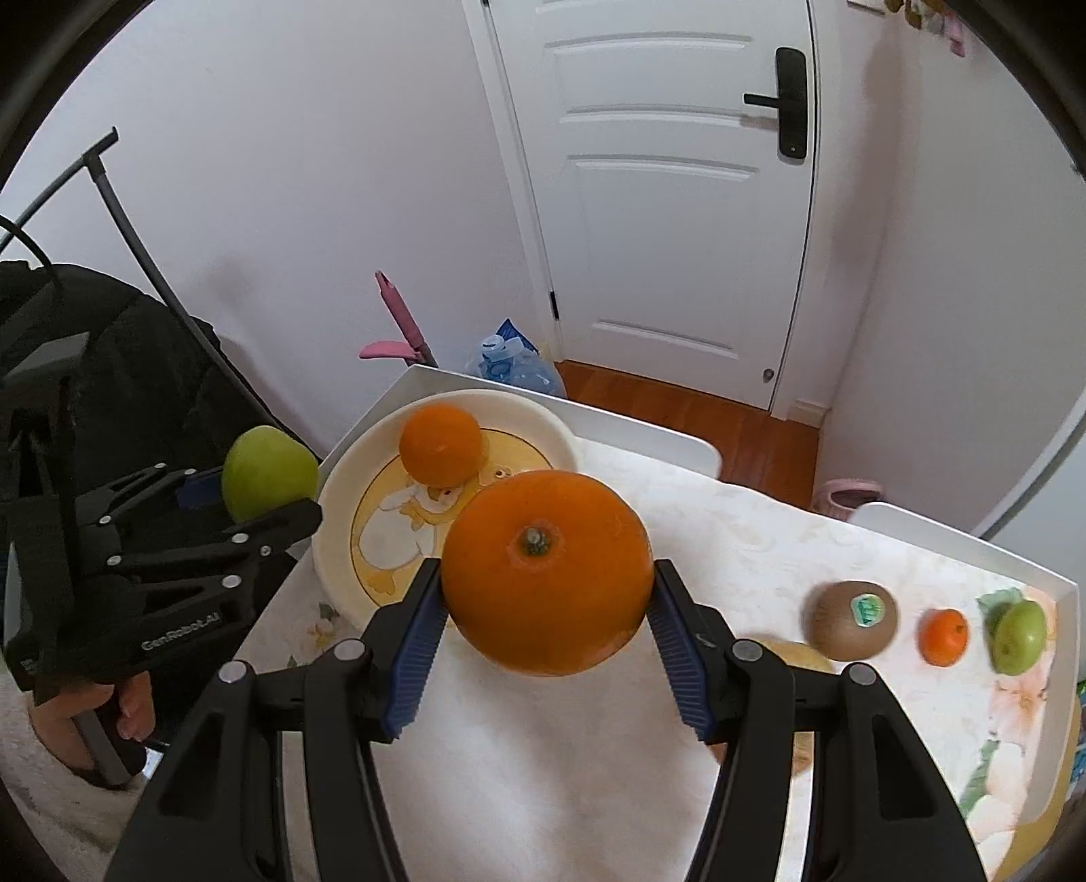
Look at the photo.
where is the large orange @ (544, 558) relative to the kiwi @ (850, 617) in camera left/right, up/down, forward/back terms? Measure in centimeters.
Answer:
Left by 16.4 cm, up by 6.1 cm and back by 7.5 cm
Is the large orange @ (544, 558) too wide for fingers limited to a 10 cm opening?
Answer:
No
